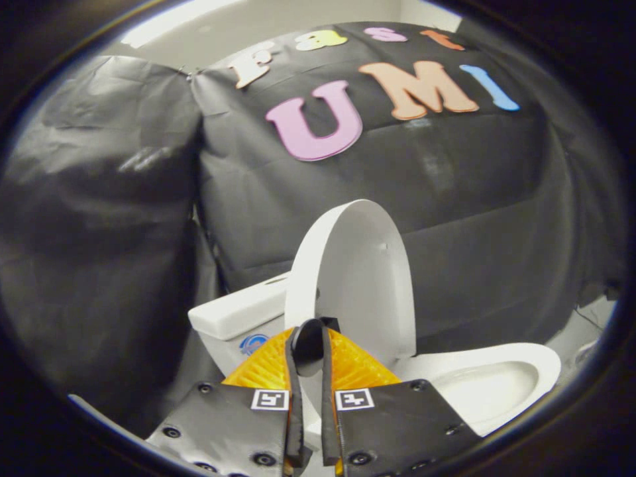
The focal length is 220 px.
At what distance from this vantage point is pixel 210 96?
0.681 meters

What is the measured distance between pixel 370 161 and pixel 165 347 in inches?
31.41

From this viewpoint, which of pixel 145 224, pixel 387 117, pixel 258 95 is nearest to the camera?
pixel 145 224

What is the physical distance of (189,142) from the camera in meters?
0.641

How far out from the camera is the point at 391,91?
0.498 meters

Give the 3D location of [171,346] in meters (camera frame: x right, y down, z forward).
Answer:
(-0.364, 0.302, 0.380)

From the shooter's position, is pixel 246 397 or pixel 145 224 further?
pixel 145 224

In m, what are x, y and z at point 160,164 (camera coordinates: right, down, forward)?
(-0.495, -0.275, 0.516)

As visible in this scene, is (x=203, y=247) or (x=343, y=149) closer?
(x=343, y=149)

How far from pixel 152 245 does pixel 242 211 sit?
0.340 meters

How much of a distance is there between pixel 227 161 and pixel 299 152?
0.286 meters

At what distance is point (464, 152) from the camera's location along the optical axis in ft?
1.599

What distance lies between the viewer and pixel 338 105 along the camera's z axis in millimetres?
568

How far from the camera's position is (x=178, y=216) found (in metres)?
0.602

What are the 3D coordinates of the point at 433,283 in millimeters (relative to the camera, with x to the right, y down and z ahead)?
(345, 149, 570)

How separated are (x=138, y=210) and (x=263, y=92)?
65.0cm

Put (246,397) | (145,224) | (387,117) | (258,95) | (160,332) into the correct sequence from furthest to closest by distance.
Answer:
(258,95), (387,117), (145,224), (160,332), (246,397)

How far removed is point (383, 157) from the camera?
57.3cm

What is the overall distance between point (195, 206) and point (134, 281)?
45.9 centimetres

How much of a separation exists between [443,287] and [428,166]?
411mm

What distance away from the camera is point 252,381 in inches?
2.96

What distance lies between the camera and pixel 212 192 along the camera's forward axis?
73.4cm

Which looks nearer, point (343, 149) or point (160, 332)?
point (160, 332)
